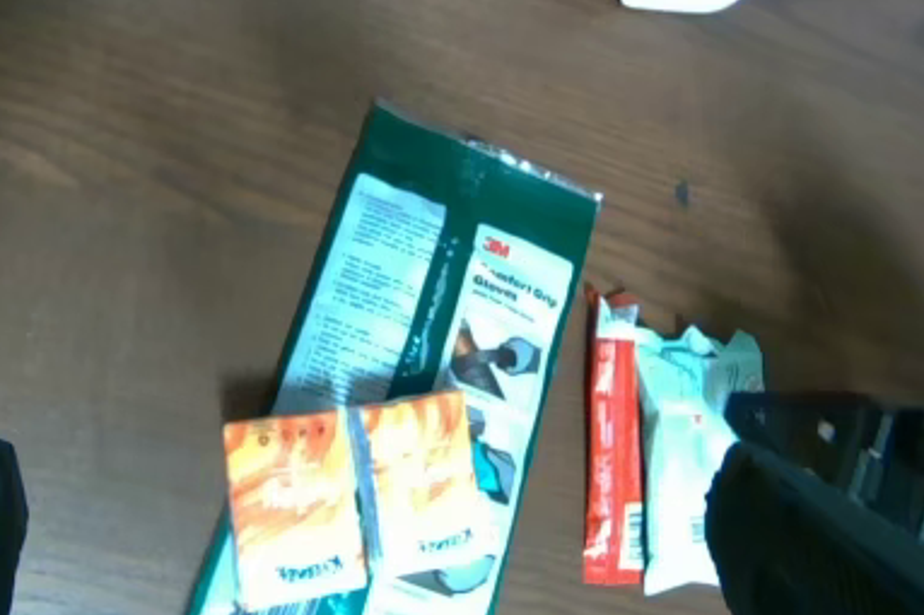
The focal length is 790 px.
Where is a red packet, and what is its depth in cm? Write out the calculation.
Pixel: (613, 507)
Edges: (613, 295), (613, 584)
Size in the image = 584 - 295 = 289 px
Real size: about 14.7 cm
Distance from the camera = focal length * real size / size in the image = 790 * 14.7 / 289 = 40.2 cm
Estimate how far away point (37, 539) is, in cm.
33.7
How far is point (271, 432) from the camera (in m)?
0.339
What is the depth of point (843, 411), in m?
0.318
